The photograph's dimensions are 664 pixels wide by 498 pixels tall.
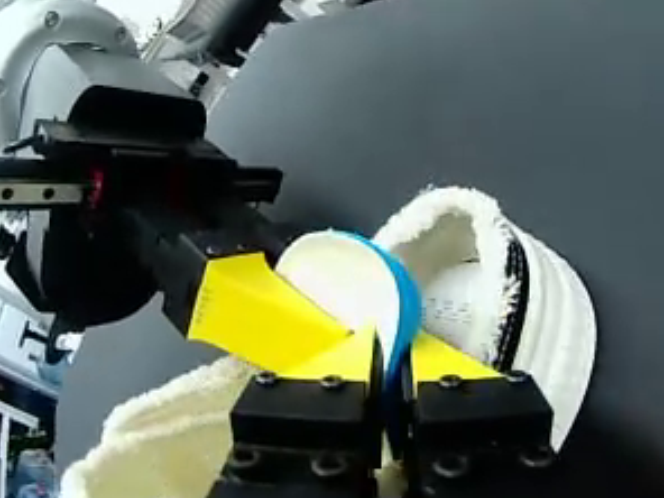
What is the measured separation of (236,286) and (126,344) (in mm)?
404

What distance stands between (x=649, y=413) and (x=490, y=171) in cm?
12.1

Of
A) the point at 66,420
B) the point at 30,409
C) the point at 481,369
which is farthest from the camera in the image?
the point at 30,409

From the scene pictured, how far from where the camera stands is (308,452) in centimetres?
8.0

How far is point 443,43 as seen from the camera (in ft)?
0.858

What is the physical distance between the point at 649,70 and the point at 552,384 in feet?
0.415

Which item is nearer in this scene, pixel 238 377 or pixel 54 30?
pixel 238 377

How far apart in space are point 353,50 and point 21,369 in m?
3.927

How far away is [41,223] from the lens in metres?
0.166

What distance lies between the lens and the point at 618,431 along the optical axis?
11.3 centimetres

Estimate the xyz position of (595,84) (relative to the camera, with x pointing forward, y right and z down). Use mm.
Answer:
(165, 108, -65)

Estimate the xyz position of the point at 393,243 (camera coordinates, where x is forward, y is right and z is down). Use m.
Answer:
(0.153, 0.020, -0.002)

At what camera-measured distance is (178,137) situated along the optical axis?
0.594 ft

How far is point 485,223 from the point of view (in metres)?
0.128

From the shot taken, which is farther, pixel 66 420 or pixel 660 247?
pixel 66 420

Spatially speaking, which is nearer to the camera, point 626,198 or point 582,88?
point 626,198

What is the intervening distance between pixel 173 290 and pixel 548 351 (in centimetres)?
10.3

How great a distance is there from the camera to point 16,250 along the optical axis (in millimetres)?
2787

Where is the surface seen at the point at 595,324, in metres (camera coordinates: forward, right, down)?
(0.132, 0.081, 0.027)

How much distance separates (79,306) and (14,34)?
0.135 m

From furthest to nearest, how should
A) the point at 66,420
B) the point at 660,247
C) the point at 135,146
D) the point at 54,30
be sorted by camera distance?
the point at 66,420 > the point at 54,30 > the point at 135,146 > the point at 660,247

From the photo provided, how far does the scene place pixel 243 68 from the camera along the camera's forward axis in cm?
58.4

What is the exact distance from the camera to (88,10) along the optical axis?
7.89 inches
